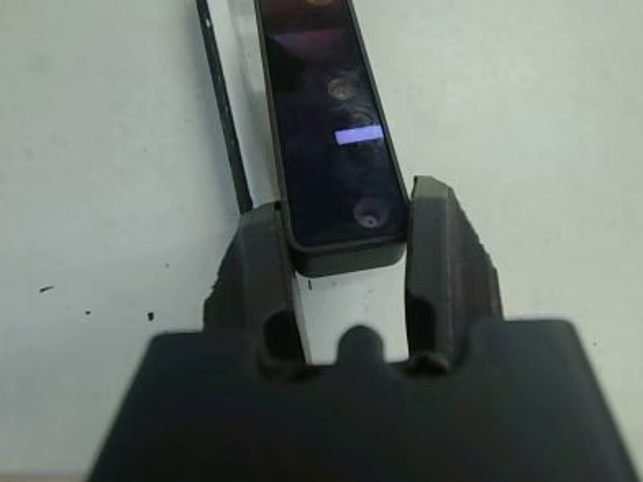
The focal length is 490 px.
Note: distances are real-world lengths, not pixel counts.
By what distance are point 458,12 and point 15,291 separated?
186mm

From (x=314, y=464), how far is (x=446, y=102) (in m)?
0.16

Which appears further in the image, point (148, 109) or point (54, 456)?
point (148, 109)

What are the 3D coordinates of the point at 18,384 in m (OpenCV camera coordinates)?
(-0.088, 0.042, 0.153)

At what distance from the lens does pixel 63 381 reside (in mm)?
153

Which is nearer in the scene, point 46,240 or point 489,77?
point 46,240

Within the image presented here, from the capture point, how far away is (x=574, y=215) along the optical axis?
0.563ft

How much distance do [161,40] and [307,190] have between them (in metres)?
0.11

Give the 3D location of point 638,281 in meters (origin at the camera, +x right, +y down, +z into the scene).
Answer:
(0.115, 0.015, 0.166)

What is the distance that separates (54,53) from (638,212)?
0.723 feet

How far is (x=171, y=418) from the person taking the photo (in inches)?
2.18

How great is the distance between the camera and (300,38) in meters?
0.13

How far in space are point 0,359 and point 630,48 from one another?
25.5 cm

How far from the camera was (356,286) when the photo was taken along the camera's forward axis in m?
0.16

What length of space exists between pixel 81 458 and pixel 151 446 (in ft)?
0.38

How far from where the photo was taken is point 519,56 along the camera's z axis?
0.19 m

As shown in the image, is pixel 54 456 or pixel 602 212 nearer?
pixel 54 456

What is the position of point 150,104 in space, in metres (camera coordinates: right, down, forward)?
(-0.060, -0.048, 0.175)

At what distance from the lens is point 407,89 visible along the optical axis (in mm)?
181

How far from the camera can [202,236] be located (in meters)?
0.17

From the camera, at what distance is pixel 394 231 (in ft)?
0.35
